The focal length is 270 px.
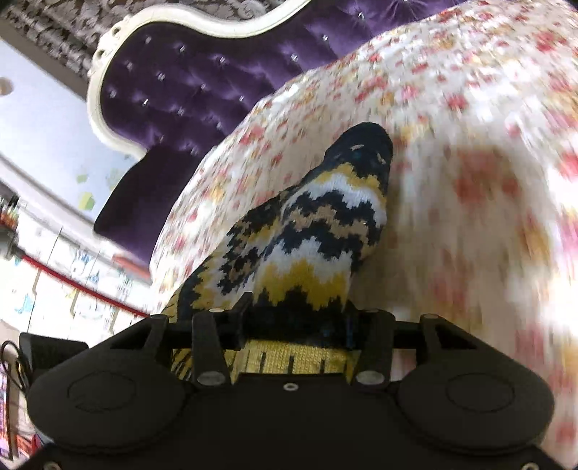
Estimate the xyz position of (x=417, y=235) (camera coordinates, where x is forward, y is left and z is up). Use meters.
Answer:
(0.173, -0.086, 0.001)

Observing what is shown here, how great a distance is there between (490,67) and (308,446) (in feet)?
1.100

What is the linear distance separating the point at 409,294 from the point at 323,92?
1.234ft

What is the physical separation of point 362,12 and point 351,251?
1.699ft

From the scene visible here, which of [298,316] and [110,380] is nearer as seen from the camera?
[110,380]

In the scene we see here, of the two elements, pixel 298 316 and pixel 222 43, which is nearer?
pixel 298 316

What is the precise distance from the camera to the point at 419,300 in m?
0.150

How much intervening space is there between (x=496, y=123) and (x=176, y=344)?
0.261 m

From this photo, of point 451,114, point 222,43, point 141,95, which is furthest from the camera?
point 141,95

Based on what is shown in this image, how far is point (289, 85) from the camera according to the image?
512 millimetres

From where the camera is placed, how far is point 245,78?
1.954 feet

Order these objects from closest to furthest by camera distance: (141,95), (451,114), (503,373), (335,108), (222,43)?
(503,373), (451,114), (335,108), (222,43), (141,95)

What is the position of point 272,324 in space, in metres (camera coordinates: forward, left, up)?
(0.100, 0.008, -0.033)

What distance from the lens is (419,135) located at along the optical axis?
0.709ft

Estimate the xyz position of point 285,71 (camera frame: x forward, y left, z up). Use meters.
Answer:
(0.560, 0.017, 0.398)

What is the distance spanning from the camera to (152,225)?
67.1 centimetres

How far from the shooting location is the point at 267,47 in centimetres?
52.4

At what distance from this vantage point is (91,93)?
585 mm

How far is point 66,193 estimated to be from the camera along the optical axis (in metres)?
0.675

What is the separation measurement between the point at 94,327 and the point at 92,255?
384mm

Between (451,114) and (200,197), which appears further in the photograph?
(200,197)

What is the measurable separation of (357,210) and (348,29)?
19.90 inches

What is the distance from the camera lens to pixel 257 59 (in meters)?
0.552
